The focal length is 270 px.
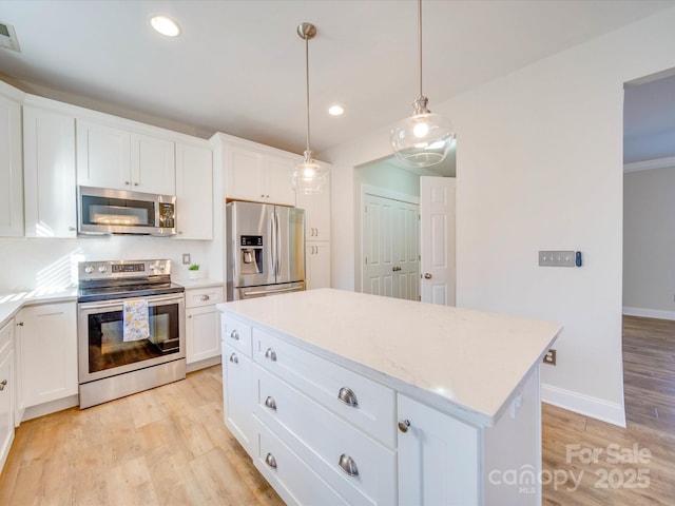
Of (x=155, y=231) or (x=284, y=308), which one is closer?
(x=284, y=308)

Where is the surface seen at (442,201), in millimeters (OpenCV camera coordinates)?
(1226, -598, 3205)

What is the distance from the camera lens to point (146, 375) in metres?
2.44

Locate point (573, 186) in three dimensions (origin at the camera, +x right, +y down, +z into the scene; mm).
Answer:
(1752, -498, 2039)

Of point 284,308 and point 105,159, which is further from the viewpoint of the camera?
point 105,159

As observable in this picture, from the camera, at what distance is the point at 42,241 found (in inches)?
94.7

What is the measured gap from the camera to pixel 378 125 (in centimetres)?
324

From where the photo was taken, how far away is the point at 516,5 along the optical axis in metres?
1.64

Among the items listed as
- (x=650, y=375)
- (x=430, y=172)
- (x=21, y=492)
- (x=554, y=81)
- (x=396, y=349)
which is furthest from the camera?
(x=430, y=172)

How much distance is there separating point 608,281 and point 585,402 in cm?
91

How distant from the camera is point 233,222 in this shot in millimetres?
2875

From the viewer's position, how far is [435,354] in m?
0.91

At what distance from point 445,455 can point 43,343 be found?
2768mm

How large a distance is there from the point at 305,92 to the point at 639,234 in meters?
6.06

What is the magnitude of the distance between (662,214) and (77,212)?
7.90m

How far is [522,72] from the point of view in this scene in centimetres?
223

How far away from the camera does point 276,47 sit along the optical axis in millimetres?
1963

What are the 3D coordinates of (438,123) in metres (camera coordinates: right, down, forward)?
(0.52, -0.67, 1.42)

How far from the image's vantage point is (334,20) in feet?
5.71

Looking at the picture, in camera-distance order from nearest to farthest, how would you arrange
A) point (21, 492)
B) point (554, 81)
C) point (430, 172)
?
point (21, 492), point (554, 81), point (430, 172)

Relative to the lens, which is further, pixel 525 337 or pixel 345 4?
pixel 345 4

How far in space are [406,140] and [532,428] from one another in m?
1.40

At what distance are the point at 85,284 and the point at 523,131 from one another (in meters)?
4.04
